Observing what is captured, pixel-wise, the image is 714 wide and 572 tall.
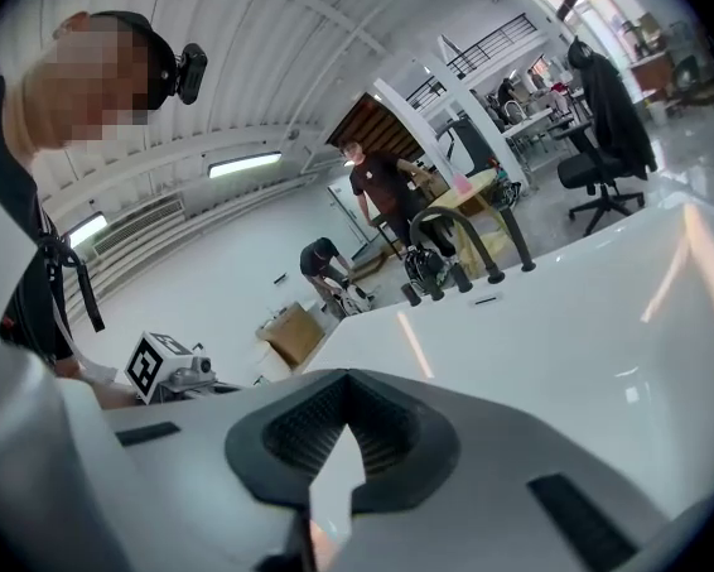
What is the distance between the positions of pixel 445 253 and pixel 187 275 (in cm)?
340.7

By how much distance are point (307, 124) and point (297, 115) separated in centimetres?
76.1

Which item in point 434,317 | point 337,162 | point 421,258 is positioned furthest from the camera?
point 337,162

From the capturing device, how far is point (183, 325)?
2028 mm

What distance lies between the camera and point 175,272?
2115 mm

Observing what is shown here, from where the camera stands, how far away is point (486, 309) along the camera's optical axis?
523mm

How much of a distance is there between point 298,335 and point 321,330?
0.34 metres

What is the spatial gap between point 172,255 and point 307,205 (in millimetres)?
2937

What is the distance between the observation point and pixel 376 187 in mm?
1721

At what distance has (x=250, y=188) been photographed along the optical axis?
3096mm

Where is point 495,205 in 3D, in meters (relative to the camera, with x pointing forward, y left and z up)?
(2.087, -1.813, 1.032)

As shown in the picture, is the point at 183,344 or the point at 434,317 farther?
the point at 183,344

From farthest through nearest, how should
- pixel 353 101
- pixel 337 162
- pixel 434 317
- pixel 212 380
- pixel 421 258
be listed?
1. pixel 337 162
2. pixel 353 101
3. pixel 421 258
4. pixel 434 317
5. pixel 212 380

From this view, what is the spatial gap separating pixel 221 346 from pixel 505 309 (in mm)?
3058

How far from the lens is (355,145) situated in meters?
1.55

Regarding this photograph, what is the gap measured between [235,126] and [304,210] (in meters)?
2.47

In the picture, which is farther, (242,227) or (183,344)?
(242,227)

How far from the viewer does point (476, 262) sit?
114.6 cm

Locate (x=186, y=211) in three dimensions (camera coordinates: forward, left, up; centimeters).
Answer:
(220.9, 262.8, 112.8)

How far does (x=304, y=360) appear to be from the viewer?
2300 mm

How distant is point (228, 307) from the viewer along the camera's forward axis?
2531 mm

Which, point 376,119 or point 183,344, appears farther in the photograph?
point 376,119

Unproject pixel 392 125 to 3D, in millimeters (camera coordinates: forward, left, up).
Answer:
(3015, -729, 3096)
